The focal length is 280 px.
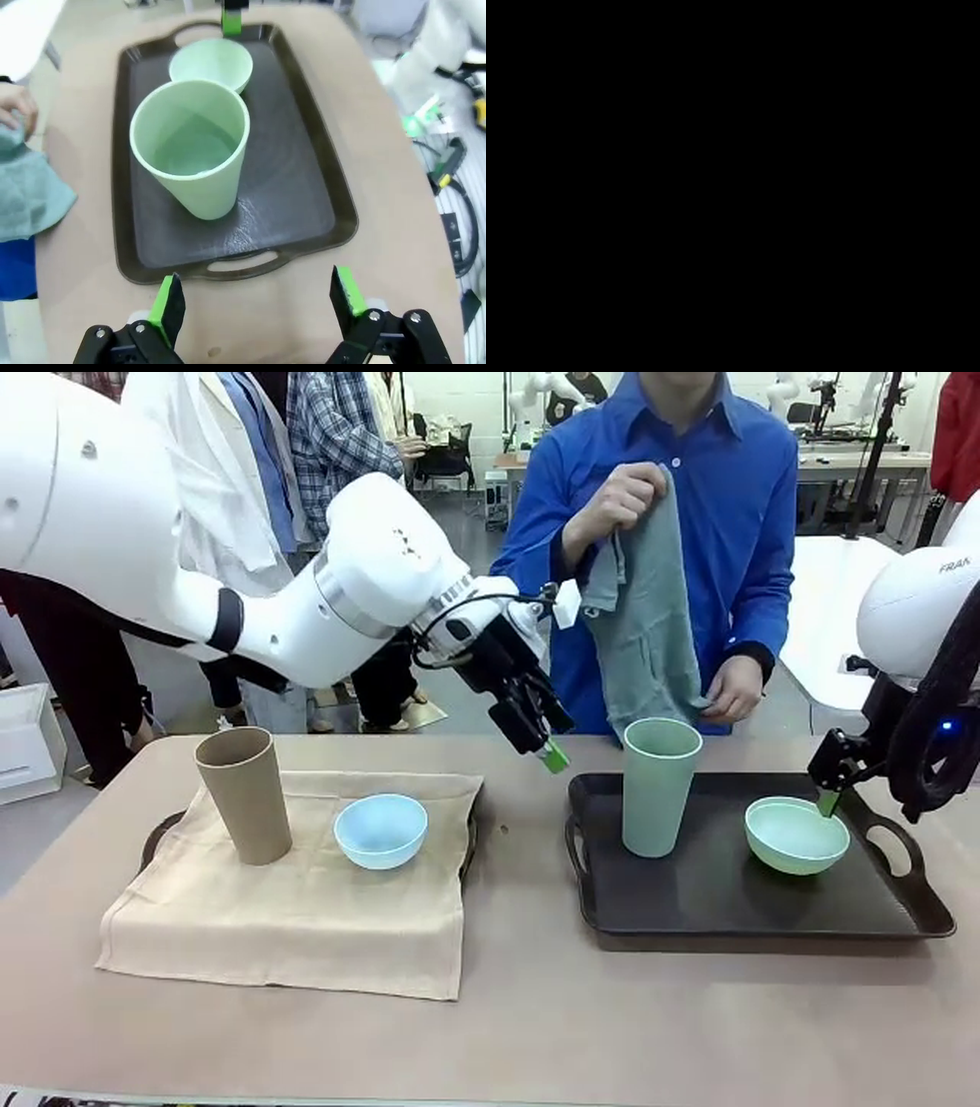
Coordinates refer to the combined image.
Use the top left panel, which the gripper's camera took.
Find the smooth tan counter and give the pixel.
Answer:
(380, 228)

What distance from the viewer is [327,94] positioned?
16.19 inches

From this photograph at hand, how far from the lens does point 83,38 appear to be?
1823mm

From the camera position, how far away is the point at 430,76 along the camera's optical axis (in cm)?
45.5

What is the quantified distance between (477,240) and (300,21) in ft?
2.057

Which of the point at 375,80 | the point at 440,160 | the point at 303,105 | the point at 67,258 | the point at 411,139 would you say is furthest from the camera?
the point at 411,139

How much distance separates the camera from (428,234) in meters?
0.329

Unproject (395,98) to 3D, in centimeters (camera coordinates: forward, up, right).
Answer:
(57.6, 21.3, 37.4)

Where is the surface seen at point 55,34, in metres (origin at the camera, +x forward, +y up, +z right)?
(1.893, 1.444, -1.767)

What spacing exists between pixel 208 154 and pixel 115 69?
11.27 inches

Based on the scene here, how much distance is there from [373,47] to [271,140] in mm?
1930

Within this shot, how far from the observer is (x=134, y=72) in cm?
42.0

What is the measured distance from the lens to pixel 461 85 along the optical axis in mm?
642

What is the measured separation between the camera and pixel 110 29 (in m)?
1.833

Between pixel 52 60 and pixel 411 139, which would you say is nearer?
pixel 411 139

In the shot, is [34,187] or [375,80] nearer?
[34,187]

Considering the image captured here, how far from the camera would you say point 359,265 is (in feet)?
1.035

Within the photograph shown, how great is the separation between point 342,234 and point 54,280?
380 millimetres
